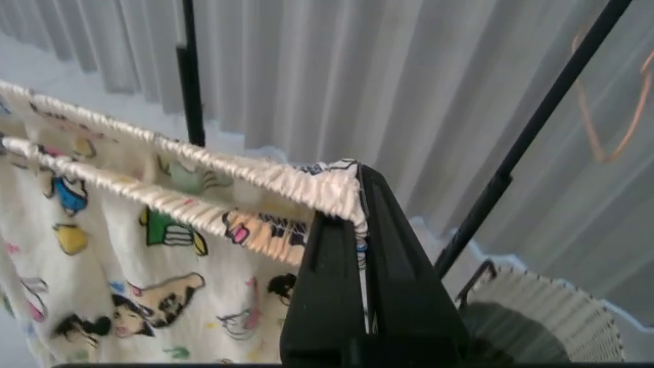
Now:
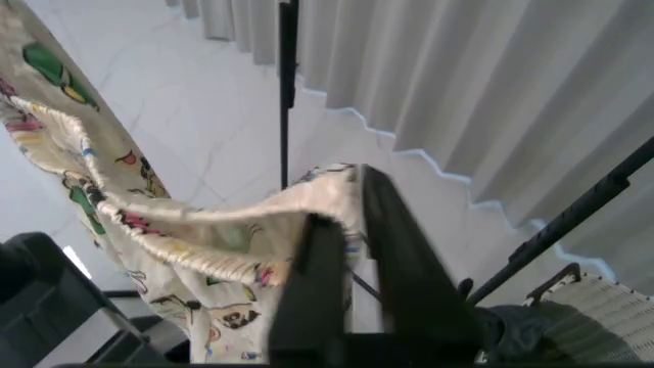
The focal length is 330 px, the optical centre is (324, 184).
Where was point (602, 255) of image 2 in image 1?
[513, 250]
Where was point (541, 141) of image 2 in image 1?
[444, 156]
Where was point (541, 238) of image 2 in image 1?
[455, 241]
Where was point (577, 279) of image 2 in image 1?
[494, 275]
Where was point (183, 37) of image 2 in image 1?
[80, 91]
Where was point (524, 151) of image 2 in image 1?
[432, 167]
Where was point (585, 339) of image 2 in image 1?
[513, 331]
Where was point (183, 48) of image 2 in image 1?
[81, 102]
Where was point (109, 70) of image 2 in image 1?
out of view
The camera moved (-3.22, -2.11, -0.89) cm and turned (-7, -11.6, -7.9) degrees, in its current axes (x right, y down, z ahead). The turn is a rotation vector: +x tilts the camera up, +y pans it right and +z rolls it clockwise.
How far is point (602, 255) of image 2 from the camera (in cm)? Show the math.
Match in image 1: (513, 250)
Lens distortion: small
With the camera's turn undone = (513, 250) rotated by (7, 11.6, 7.9) degrees = (598, 249)
Shift in y = 249 − 255 = -6 px, too small to triangulate
Depth by eye ≈ 121.2 cm
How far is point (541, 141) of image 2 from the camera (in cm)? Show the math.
Match in image 1: (444, 156)
Lens distortion: small
With the camera's turn undone = (444, 156) rotated by (7, 11.6, 7.9) degrees = (536, 134)
Shift in y = 134 − 141 = -7 px, too small to triangulate
Depth by eye ≈ 111.1 cm
